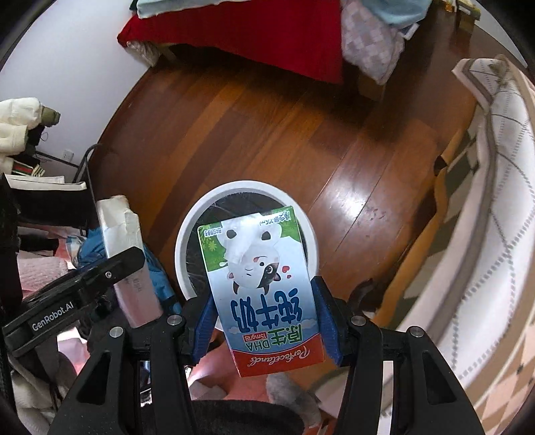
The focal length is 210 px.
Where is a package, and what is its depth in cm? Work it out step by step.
Position in the image: (253, 256)
Endpoints: (215, 304), (310, 283)
Size in the image = √((310 − 215)² + (304 − 283)²) = 97 px
Actual size ≈ 4.7 cm
Depth = focal length × actual size ÷ size in the image = 210 × 4.7 ÷ 97 = 10.2 cm
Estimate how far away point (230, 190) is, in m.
0.339
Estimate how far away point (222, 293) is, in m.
0.094
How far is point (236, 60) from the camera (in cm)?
75.4
